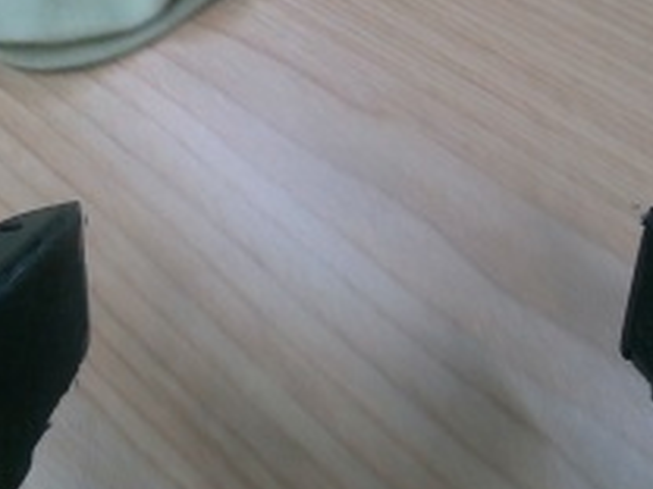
From this vantage point, how far off is the spot at (469, 142)?
148 mm.
Does the spot at (186, 10) lie farther from the camera than the spot at (158, 415)? (Y/N)
Y.
I need the actual distance from the spot at (469, 142) to the spot at (158, 415), not the on-screen one.
84 mm.
depth from camera for the spot at (224, 117)
149 mm.
What is the distance between the camera and the spot at (607, 452)?
122 mm.
what's the real distance the spot at (607, 452) to the spot at (224, 117)
99 mm.
Work out how far the spot at (51, 42) is from the camera's viewpoint.
153 mm.
